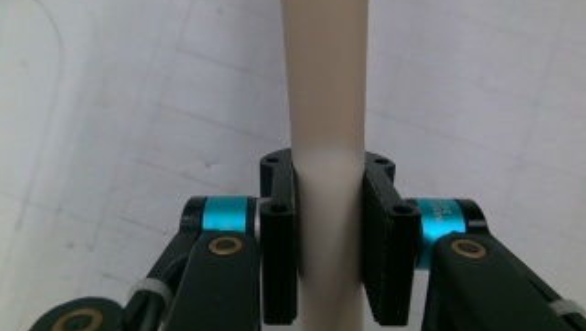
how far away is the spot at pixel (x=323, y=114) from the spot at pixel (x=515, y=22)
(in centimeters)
9.6 cm
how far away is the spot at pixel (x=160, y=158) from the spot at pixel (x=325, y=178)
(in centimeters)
7.1 cm
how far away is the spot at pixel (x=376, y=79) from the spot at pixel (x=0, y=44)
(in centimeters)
12.6 cm
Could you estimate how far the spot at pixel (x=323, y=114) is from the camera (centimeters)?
7.7 cm
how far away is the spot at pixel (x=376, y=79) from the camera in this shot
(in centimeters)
13.2 cm
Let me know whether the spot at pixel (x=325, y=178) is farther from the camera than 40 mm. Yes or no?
yes
